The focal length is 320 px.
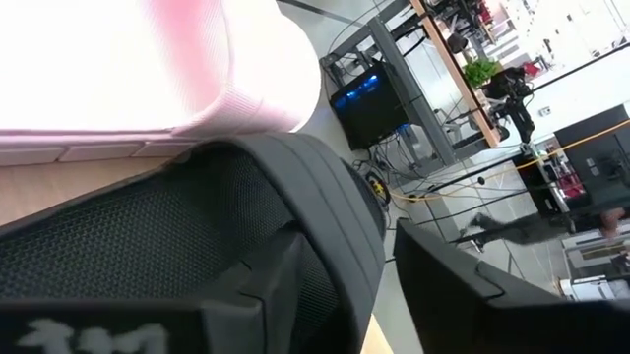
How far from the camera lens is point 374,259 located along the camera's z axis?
0.389 feet

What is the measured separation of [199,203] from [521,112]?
273.9 centimetres

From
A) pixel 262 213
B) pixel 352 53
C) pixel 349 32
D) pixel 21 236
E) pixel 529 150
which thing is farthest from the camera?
pixel 349 32

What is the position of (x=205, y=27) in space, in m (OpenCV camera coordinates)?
(-0.042, -0.057, 0.118)

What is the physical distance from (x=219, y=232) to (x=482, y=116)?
2282 mm

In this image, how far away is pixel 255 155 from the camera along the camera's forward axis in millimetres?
99

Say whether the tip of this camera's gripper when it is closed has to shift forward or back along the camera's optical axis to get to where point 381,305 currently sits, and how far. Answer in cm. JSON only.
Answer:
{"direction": "forward", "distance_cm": 179.2}

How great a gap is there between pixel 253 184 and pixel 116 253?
0.185 feet

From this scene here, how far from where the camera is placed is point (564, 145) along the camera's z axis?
2.058 m

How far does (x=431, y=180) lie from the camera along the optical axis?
8.915ft

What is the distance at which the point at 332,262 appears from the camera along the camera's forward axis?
100mm

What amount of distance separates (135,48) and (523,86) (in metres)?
2.720

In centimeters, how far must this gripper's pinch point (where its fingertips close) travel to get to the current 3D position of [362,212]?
1.5

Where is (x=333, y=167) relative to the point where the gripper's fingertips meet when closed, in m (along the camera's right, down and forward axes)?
(-0.004, -0.023, 0.009)

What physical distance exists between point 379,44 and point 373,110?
0.533 metres

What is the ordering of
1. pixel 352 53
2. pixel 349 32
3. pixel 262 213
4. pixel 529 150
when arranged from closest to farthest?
pixel 262 213, pixel 529 150, pixel 352 53, pixel 349 32

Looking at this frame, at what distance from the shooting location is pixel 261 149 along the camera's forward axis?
10.1 cm

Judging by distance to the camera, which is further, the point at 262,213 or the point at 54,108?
the point at 262,213

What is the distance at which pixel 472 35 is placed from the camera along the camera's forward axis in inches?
94.96

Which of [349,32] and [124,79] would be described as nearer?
[124,79]

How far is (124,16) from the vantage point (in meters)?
0.121

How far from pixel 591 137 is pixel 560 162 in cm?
22.0

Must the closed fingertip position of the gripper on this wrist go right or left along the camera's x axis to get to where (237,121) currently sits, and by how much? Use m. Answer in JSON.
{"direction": "left", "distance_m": 0.043}

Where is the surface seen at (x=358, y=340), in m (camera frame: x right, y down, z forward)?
(0.014, 0.055, 0.107)

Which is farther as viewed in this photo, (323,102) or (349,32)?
(349,32)

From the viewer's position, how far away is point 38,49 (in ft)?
0.315

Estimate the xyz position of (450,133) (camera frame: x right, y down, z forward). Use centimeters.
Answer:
(102.7, -34.9, 243.0)
